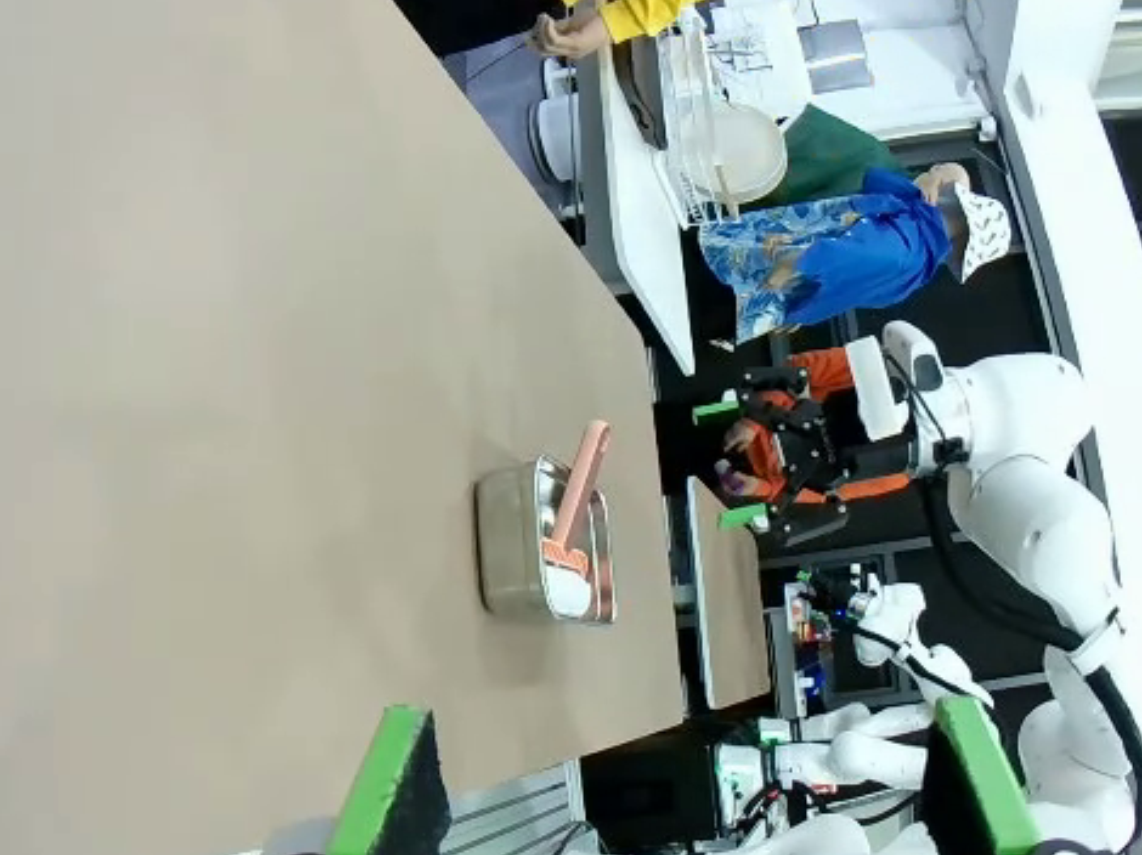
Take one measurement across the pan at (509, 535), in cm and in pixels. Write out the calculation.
Physical size: about 12.0 cm
Opposite edges: (538, 457), (550, 620)
Apparent size = sqrt((550 - 538)^2 + (620 - 457)^2) = 163 px
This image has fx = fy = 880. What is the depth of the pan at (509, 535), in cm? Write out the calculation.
Depth = focal length * physical size / apparent size = 880 * 12.0 / 163 = 64.8 cm
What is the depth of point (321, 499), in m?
0.456
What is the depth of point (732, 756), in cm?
211.4
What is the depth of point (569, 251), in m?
1.024
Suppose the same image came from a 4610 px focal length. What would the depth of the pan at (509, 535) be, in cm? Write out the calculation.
Depth = focal length * physical size / apparent size = 4610 * 12.0 / 163 = 339.4 cm
